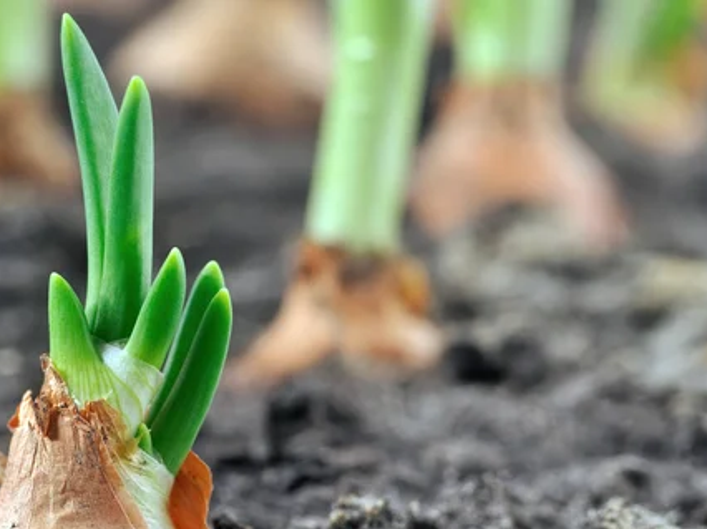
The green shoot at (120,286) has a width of 3 cm.
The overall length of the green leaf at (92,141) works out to 5 cm.
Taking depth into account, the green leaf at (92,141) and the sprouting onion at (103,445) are 5 cm apart.
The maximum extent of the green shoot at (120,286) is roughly 8 cm.
